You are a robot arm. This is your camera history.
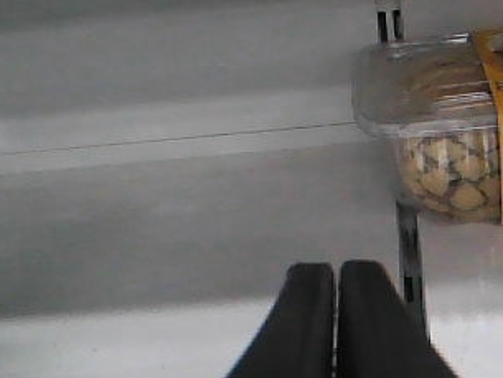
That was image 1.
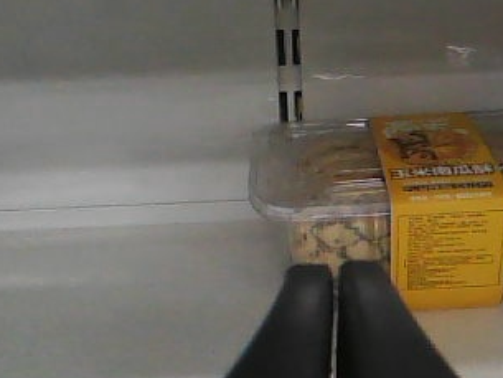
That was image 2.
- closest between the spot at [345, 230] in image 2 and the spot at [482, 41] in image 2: The spot at [345, 230] in image 2.
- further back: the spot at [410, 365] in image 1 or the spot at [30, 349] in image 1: The spot at [30, 349] in image 1.
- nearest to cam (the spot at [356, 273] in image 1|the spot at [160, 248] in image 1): The spot at [356, 273] in image 1.
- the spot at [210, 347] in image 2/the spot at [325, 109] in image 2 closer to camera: The spot at [210, 347] in image 2.
